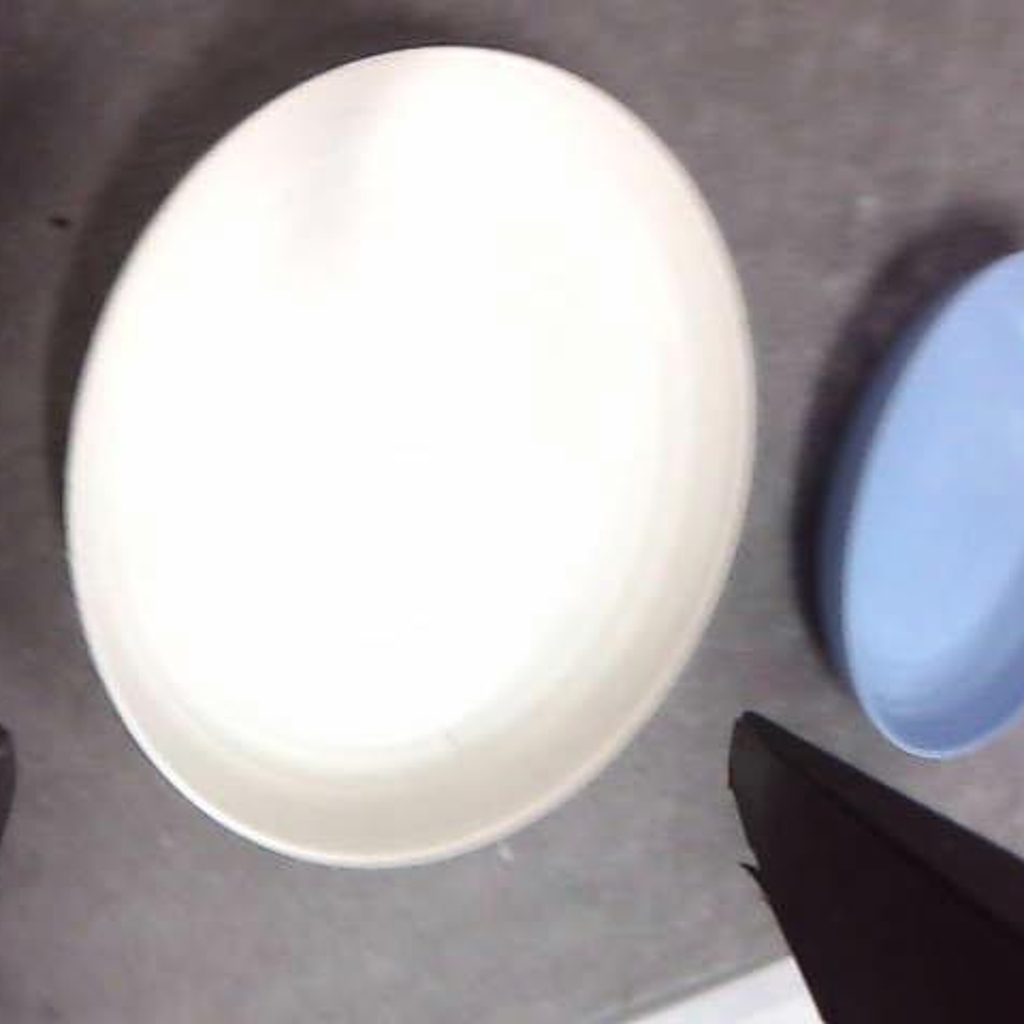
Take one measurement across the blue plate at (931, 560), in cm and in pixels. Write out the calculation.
True span ≈ 17.5 cm
Edge pixels: (932, 310), (932, 756)
Span in pixels = 756 - 310 = 446 px
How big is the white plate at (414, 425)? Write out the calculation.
True span ≈ 19.9 cm
Edge pixels: (329, 860), (490, 53)
Span in pixels = √((490 - 329)² + (860 - 53)²) = 823 px
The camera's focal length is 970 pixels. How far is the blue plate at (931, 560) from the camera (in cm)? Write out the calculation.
Distance = focal length · true span / span in pixels = 970 · 17.5 / 446 = 38.1 cm
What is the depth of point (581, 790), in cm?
32.9
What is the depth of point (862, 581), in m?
0.368
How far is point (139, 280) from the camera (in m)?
0.193
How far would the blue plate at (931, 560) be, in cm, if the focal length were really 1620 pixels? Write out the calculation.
Distance = focal length · true span / span in pixels = 1620 · 17.5 / 446 = 63.6 cm
